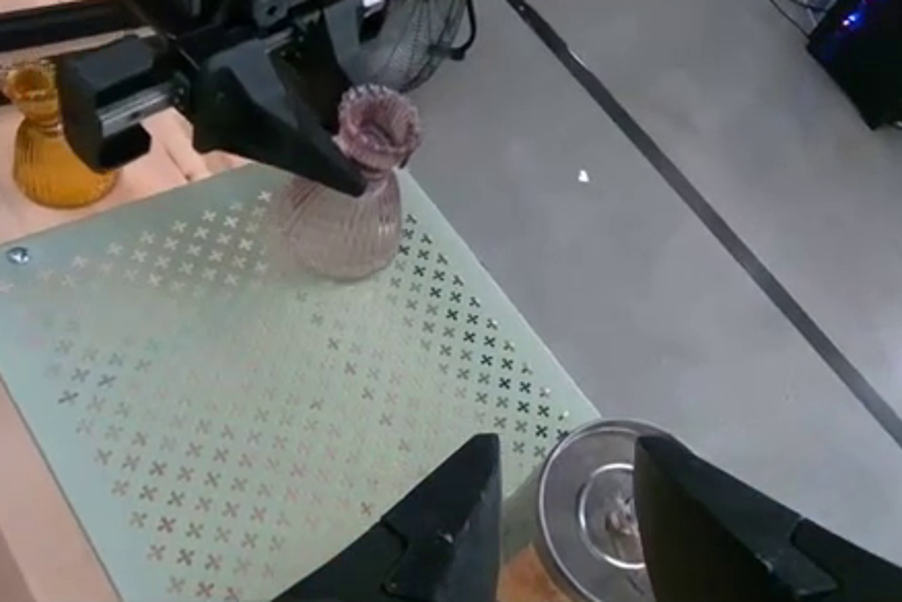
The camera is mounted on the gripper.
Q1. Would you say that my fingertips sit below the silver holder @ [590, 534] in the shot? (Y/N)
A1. N.

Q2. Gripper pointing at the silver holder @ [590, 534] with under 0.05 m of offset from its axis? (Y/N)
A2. N

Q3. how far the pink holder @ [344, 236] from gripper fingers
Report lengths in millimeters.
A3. The fingertips are 251 mm from the pink holder @ [344, 236].

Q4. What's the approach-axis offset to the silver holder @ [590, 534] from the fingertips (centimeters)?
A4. Approximately 10 cm.

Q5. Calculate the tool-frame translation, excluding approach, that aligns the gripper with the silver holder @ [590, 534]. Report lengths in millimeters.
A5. Aligning the claw with the silver holder @ [590, 534] in the gripper frame takes 16 mm right and 92 mm down.

